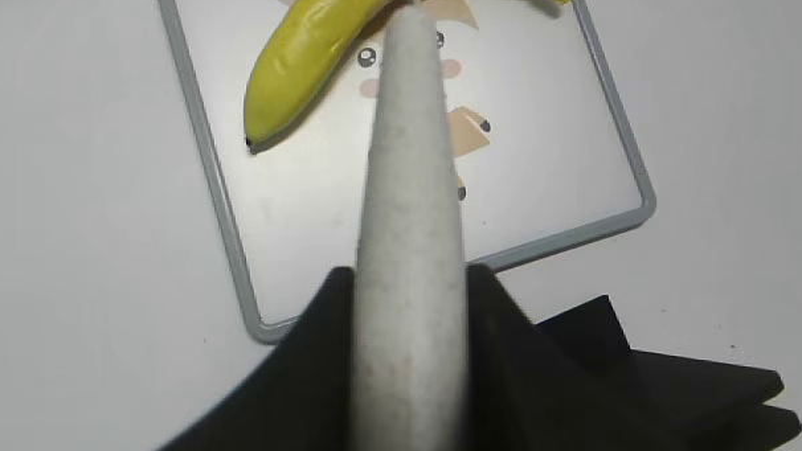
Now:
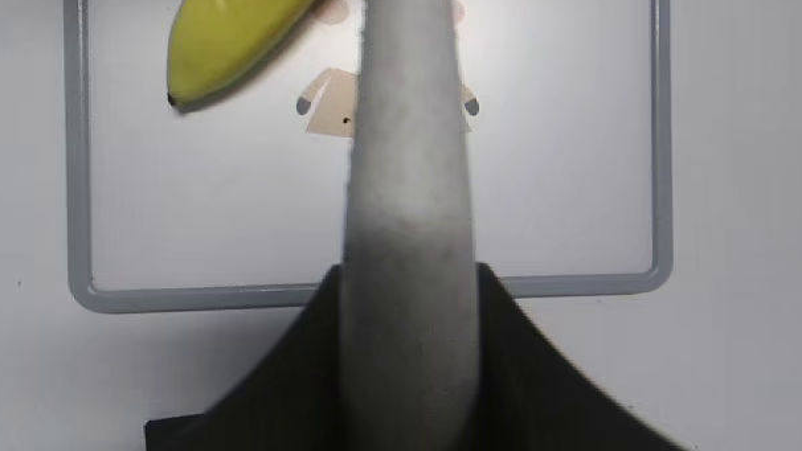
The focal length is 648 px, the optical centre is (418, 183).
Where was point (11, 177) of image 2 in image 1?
[180, 262]
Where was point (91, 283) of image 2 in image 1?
[262, 321]
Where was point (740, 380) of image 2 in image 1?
[730, 268]
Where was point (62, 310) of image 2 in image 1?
[239, 349]
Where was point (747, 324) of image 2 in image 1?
[720, 227]
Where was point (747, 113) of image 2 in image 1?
[668, 84]
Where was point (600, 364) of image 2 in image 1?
[629, 284]
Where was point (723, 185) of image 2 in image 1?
[670, 136]
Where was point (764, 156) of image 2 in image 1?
[690, 109]
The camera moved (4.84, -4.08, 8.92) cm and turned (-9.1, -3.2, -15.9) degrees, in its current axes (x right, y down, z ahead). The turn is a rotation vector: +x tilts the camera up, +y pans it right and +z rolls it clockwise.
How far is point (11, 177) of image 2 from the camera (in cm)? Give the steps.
In image 1: (180, 262)
Lens distortion: small
Without the rotation = (180, 262) rotated by (9.1, 3.2, 15.9) degrees = (222, 97)
Shift in x = 222 - 11 = 211 px
Pixels from centre = 222 - 418 = -196 px
Depth = (focal length * move right - pixels from centre * move ahead) / shift = (648 * 4.84 - (-196) * 8.92) / 211 = (3136.32 - (-1748.32)) / 211 = 4884.64 / 211 = 23.1 cm
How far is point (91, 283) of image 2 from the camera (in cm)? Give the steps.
In image 1: (262, 321)
Lens distortion: small
Without the rotation = (262, 321) rotated by (9.1, 3.2, 15.9) degrees = (285, 175)
Shift in x = 285 - 91 = 194 px
Pixels from centre = 285 - 418 = -133 px
Depth = (focal length * move right - pixels from centre * move ahead) / shift = (648 * 4.84 - (-133) * 8.92) / 194 = (3136.32 - (-1186.36)) / 194 = 4322.68 / 194 = 22.3 cm
